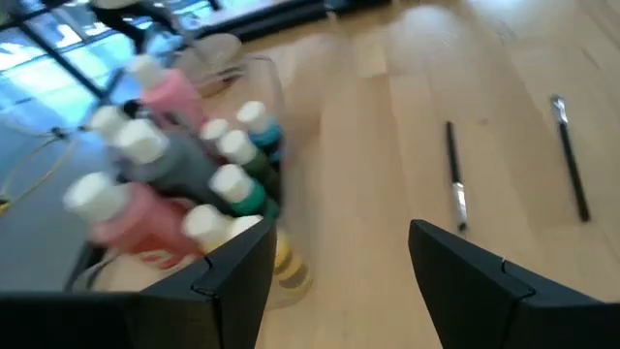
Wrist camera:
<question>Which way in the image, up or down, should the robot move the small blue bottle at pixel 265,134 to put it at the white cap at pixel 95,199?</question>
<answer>down</answer>
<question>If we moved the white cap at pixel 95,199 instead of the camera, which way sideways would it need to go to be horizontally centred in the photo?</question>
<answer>right</answer>
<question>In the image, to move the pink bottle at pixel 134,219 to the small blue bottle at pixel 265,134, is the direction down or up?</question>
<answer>up</answer>
